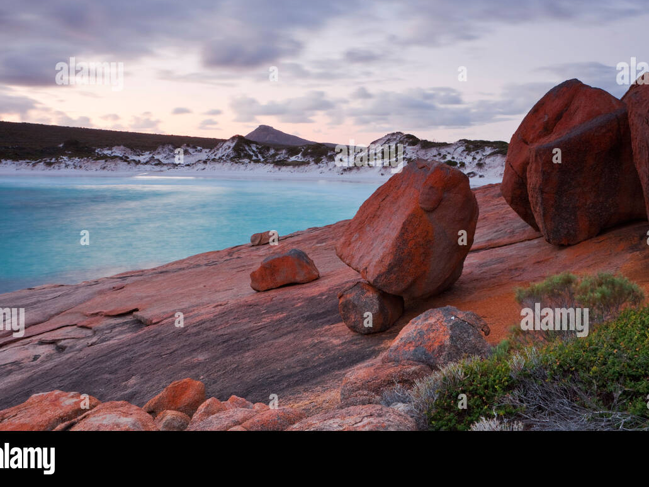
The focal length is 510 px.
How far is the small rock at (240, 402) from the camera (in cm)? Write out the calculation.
Edge pixels: (224, 403), (253, 403)
True size ≈ 38.6 cm
Size in pixels = 253 − 224 = 29 px
Depth = focal length × true size ÷ size in pixels = 510 × 38.6 ÷ 29 = 678.8 cm
